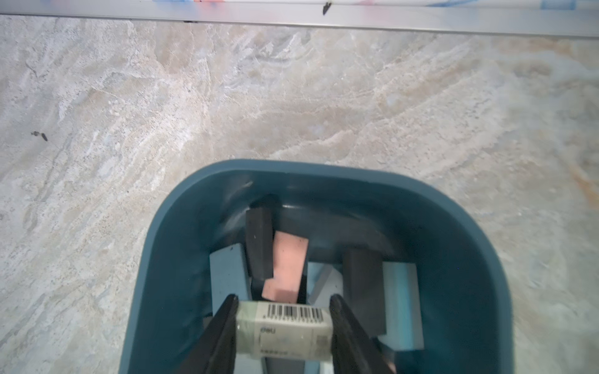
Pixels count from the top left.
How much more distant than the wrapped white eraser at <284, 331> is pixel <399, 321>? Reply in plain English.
Depth difference is 4.0 centimetres.

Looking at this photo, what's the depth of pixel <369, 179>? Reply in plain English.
Around 9.7 centimetres.

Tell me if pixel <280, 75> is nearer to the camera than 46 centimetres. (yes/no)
Yes.

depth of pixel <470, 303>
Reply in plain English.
Around 9.2 centimetres.

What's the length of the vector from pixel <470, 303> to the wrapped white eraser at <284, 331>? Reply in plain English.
approx 8.2 centimetres

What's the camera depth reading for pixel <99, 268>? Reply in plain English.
Maybe 18.5 centimetres.

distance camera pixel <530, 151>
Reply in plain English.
Depth: 14.7 centimetres.

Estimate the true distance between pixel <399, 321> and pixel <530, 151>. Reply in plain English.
Somewhere around 14.4 centimetres.

